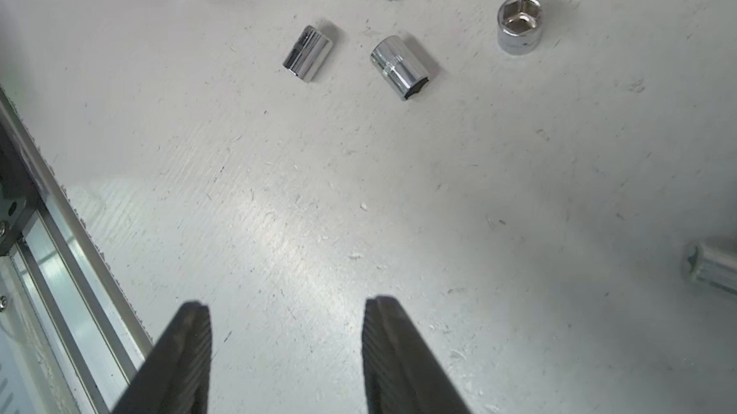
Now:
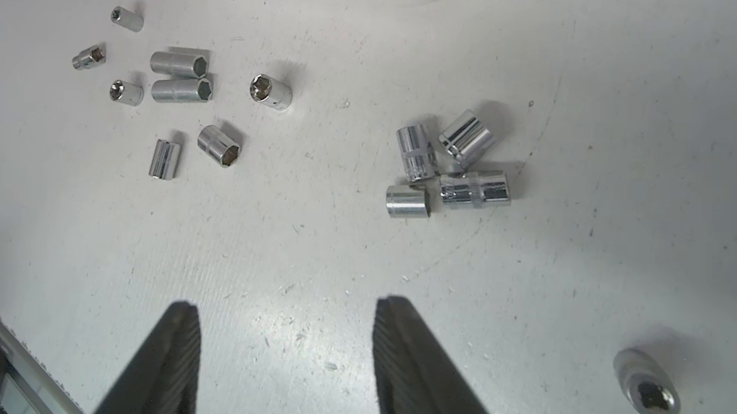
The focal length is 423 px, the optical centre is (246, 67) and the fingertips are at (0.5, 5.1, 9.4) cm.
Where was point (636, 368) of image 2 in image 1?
out of view
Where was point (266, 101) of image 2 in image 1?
[515, 36]
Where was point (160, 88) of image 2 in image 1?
out of view
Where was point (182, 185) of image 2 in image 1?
[320, 95]
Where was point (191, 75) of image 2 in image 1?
out of view
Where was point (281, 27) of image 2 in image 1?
out of view
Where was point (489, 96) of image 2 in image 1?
out of view
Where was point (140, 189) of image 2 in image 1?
[256, 77]
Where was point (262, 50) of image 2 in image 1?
out of view
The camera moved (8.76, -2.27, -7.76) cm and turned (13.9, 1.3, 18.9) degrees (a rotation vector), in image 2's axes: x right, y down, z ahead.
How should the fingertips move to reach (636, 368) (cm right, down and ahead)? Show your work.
Same point in image 1: out of view, so can't triangulate
Estimated depth ≈ 15.0 cm
Right of the camera ≈ 13.9 cm
Down from the camera ≈ 10.0 cm
From the fingertips = (right, down, depth) − fingertips = (13.9, 10.0, 15.0) − (0.5, 5.1, 9.4) = (13.4, 4.9, 5.6) cm
Between the fingers? no
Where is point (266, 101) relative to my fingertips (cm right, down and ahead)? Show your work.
Same point in image 1: (515, 36)
Lens distortion: small
Without the rotation = (515, 36) rotated by (-13.9, -1.3, -18.9) degrees = (491, 55)
Shift in x = 491 − 266 = 225 px
Pixels from centre = 491 − 246 = 245 px
Depth = (focal length × move right − pixels from centre × move ahead) ÷ shift = (423 × 8.76 − 245 × (-7.76)) ÷ 225 = (3705.48 − (-1901.2)) ÷ 225 = 5606.68 ÷ 225 = 24.9 cm
Right of the camera = (x − centre x) × depth ÷ focal length = (266 − 246) × 24.9 ÷ 423 = 1.2 cm
Down from the camera = (y − centre y) × depth ÷ focal length = (101 − 67) × 24.9 ÷ 423 = 2.0 cm
From the fingertips = (right, down, depth) − fingertips = (1.2, 2.0, 24.9) − (0.5, 5.1, 9.4) = (0.7, -3.1, 15.5) cm
Between the fingers? no
